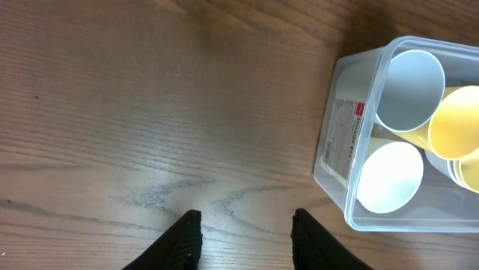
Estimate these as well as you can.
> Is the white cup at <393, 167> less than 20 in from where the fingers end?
Yes.
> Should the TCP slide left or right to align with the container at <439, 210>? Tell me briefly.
Right!
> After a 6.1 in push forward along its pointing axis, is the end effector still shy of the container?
Yes.
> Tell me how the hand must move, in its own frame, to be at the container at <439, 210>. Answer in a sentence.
Move the gripper 12.6 in right, 8.2 in down and 8.9 in forward.
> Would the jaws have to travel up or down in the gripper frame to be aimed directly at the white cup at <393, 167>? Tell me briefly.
You'd move down.
